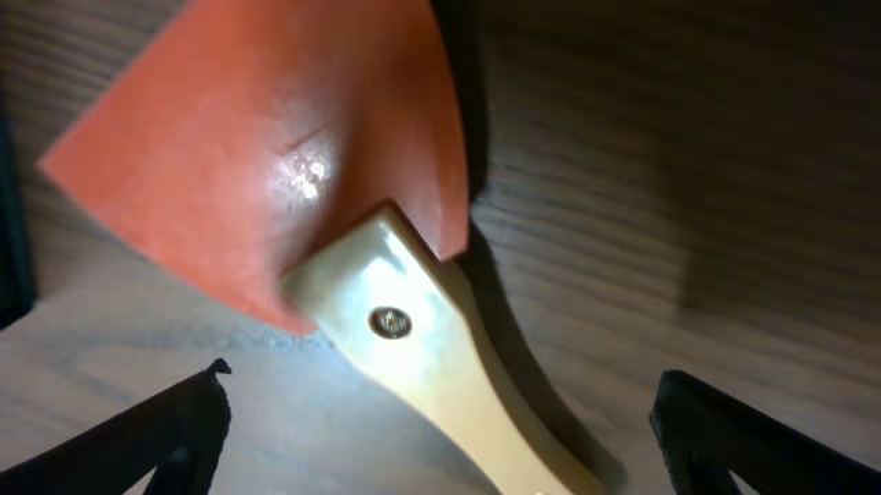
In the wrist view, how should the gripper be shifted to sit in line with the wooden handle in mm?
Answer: 11 to the left, then 16 up
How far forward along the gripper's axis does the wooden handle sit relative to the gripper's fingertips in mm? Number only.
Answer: 18
